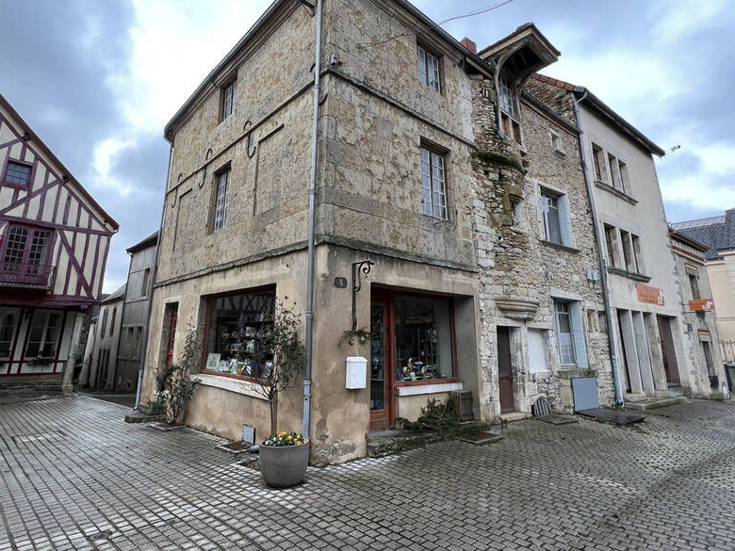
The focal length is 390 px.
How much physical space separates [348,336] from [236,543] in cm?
280

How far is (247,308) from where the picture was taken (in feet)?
23.6

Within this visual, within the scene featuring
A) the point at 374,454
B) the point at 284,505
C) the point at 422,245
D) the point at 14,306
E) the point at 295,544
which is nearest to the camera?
the point at 295,544

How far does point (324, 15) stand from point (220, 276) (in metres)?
5.22

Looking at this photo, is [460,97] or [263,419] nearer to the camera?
[263,419]

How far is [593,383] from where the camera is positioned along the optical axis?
32.4ft

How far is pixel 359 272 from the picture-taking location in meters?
5.83

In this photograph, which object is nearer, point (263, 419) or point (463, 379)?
point (263, 419)

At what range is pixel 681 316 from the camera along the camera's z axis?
14.6 m

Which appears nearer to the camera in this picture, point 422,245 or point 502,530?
point 502,530

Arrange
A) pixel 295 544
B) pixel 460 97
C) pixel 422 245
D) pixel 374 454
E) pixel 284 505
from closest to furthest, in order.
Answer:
pixel 295 544 < pixel 284 505 < pixel 374 454 < pixel 422 245 < pixel 460 97

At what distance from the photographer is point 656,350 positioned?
12.9 metres

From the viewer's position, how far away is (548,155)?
1076cm

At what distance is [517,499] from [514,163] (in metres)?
6.97

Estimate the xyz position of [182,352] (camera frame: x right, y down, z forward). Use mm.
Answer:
(-4122, 1668, 8392)

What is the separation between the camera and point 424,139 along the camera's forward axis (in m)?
7.48

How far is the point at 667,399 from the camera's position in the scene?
1194 cm

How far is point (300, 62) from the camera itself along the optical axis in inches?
262

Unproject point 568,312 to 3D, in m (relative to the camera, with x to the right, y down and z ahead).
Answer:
(4.93, 0.83, 10.30)

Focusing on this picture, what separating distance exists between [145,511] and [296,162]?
4963 millimetres

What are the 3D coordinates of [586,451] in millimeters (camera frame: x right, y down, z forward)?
(3244, 2595, 6472)

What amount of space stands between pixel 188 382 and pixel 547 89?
1336 cm

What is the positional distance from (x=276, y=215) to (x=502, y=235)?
4.91m
